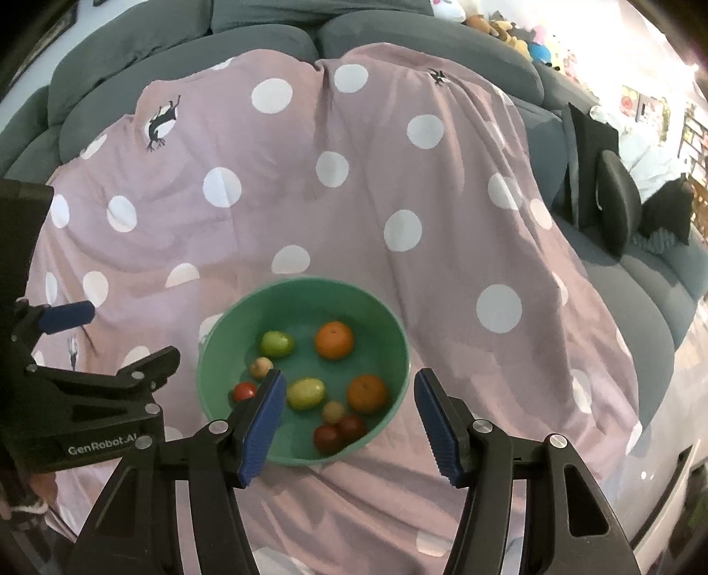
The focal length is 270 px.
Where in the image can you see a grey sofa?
(265,40)

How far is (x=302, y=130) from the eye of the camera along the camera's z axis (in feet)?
1.262

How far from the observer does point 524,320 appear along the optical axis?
320 mm

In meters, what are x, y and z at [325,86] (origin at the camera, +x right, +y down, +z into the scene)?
(-0.049, -0.392, 0.379)

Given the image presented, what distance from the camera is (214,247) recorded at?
1.423 feet

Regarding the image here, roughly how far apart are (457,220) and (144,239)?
0.531 metres

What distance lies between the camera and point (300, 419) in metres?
0.271

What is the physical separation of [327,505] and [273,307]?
228 mm

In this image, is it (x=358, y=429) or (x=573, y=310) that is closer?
(x=358, y=429)

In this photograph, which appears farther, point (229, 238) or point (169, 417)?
point (229, 238)

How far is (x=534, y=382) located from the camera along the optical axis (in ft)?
0.914

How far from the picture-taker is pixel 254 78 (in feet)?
1.033

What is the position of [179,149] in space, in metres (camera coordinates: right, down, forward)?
(-0.281, -0.249, 0.324)

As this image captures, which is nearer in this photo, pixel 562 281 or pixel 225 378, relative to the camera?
pixel 225 378

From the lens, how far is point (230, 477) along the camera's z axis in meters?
0.056

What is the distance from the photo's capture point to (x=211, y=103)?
0.312 m

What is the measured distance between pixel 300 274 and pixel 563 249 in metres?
0.514

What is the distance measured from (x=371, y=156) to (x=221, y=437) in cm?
46.8
